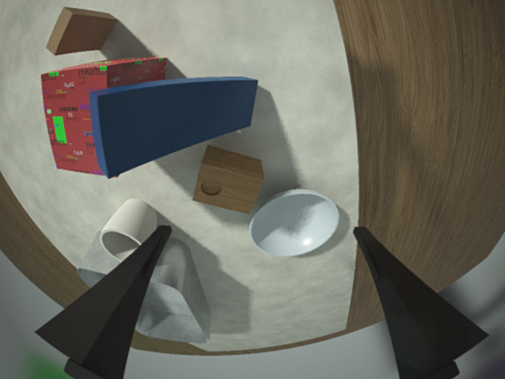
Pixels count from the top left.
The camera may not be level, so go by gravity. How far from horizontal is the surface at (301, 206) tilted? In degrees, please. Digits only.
0
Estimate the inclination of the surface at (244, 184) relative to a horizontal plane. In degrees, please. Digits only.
0
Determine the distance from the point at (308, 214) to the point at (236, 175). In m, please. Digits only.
0.163
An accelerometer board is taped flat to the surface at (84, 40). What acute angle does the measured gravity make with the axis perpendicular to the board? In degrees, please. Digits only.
90
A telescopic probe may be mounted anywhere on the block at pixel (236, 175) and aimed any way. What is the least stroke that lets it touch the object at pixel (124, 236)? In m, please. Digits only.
0.097
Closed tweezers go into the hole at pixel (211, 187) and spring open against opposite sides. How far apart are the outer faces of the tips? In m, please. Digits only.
0.025
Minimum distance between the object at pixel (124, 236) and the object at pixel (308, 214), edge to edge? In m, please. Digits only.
0.149
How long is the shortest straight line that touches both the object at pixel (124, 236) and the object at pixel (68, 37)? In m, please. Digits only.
0.223
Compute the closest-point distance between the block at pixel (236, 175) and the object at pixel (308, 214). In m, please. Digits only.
0.011
